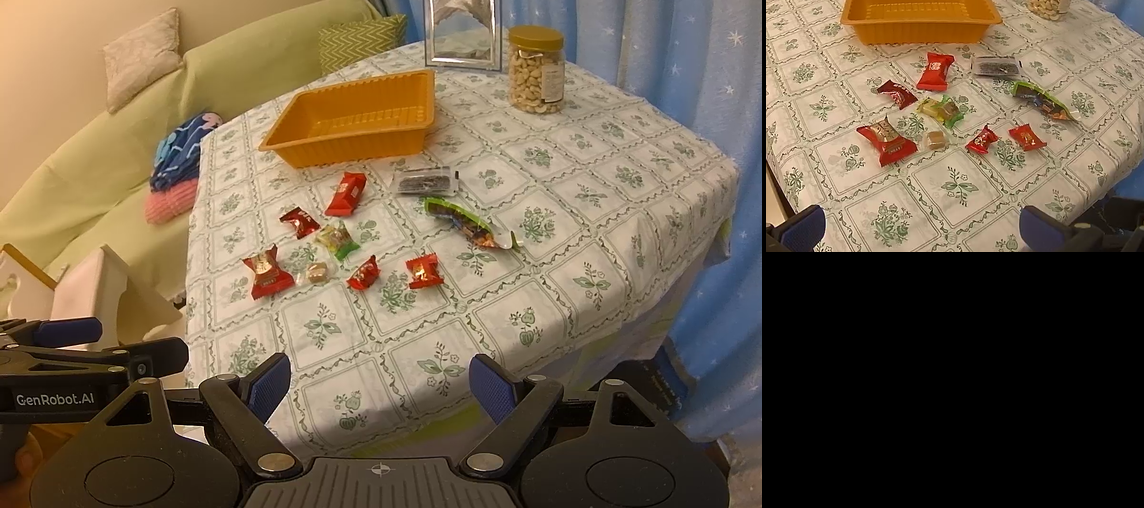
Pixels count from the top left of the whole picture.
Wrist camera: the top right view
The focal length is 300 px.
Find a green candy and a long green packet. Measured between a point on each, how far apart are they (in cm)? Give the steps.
Green candy: at (944, 111), depth ≈ 39.4 cm
Long green packet: at (1044, 100), depth ≈ 40.8 cm
Gap across the image ≈ 14.9 cm
Depth gap = 40.8 - 39.4 = 1.4 cm
Distance = sqrt(gap across the image^2 + depth gap^2) = sqrt(14.9^2 + 1.4^2) = 15.0 cm
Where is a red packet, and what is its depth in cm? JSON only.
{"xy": [935, 70], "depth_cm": 43.7}
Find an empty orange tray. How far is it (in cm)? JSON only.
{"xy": [867, 21], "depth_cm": 45.1}
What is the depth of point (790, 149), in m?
0.37
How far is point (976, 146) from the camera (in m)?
0.37
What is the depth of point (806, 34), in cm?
53.9
